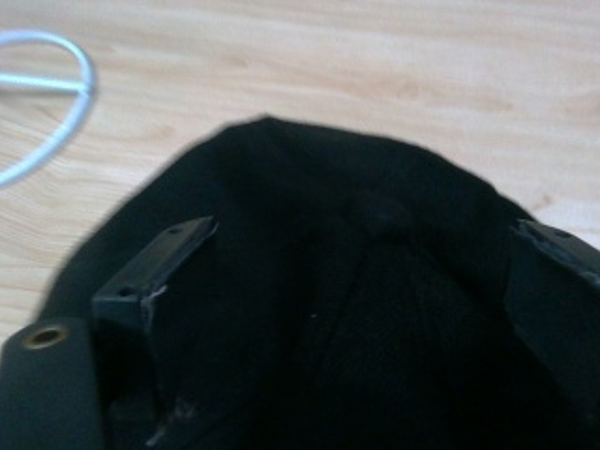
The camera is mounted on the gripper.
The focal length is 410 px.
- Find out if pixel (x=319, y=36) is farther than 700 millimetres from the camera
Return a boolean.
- False
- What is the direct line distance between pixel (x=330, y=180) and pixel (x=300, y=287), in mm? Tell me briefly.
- Roughly 59 millimetres.
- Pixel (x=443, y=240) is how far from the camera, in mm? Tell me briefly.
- Estimated at 179 millimetres.
